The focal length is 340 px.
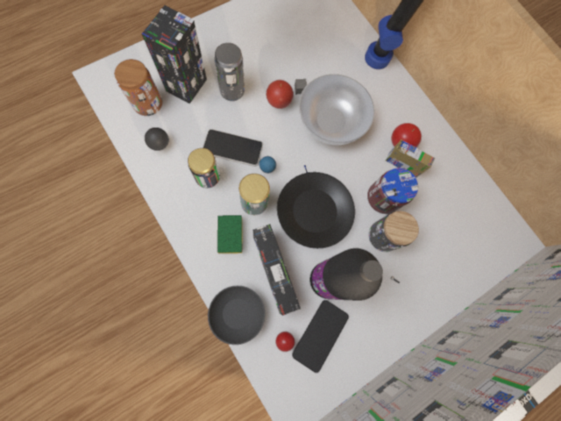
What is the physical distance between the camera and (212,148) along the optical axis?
2.778 feet

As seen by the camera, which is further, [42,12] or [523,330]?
[42,12]

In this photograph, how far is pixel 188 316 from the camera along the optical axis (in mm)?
1340

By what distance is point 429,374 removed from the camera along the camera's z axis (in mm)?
628

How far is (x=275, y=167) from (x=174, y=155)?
0.826 ft

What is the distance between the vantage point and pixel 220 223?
78.3 centimetres

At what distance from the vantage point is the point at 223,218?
0.786 m

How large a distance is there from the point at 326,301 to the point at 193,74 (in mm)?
619

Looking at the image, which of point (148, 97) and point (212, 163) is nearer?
point (212, 163)

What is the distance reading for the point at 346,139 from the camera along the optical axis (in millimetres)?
869

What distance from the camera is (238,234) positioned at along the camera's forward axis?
780 millimetres

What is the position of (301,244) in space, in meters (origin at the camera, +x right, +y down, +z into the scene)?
(0.048, 0.079, 0.795)

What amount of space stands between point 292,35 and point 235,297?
0.723 metres

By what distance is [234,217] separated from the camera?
0.789 m

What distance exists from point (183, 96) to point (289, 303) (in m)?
0.565

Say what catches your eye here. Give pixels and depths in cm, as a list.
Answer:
- can (254, 194): 70.8 cm
- bowl (236, 315): 76.0 cm
- phone (320, 336): 75.9 cm
- jar (203, 167): 72.6 cm

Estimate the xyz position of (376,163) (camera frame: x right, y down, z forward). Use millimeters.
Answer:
(248, -121, 880)

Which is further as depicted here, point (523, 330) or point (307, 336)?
point (307, 336)
